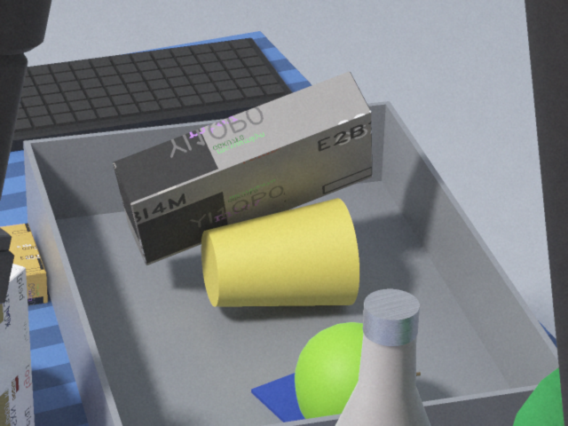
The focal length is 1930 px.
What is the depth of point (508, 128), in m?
3.08
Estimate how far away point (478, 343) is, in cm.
140.8
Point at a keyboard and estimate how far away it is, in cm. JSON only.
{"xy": [145, 90], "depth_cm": 170.8}
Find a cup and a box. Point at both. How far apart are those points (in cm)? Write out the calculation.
Cup: at (284, 259), depth ~ 139.0 cm
Box: at (247, 166), depth ~ 136.7 cm
Gap in the image plane ~ 7.2 cm
Depth gap = 139.0 - 136.7 = 2.3 cm
Total distance = sqrt(gap in the image plane**2 + depth gap**2) = sqrt(7.2**2 + 2.3**2) = 7.6 cm
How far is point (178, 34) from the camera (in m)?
3.35
